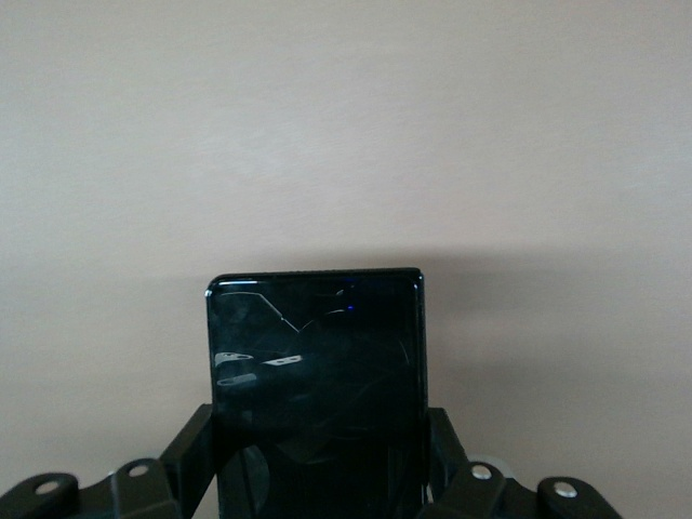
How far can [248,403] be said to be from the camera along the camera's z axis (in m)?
0.135

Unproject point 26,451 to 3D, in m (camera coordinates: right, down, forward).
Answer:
(-0.172, 0.100, 0.222)

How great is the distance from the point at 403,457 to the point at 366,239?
4.03 inches

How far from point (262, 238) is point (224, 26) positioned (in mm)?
100

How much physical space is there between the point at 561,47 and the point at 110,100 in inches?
8.41

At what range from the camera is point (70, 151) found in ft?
0.665

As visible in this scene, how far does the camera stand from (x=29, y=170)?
0.204 metres

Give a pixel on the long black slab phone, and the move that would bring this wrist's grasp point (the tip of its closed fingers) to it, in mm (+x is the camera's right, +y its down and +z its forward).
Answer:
[316, 377], offset (0, -26, -30)

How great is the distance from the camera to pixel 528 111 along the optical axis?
19.5 cm

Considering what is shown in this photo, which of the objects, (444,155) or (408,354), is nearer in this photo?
(408,354)

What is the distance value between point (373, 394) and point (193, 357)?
0.389 ft

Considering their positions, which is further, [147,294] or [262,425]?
[147,294]

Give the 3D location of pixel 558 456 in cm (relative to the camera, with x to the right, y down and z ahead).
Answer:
(10.8, 10.0, 21.5)

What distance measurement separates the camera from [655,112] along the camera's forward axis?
19.3 centimetres

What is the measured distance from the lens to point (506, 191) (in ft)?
0.656

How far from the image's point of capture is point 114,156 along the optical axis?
0.203m

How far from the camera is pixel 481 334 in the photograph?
0.683ft
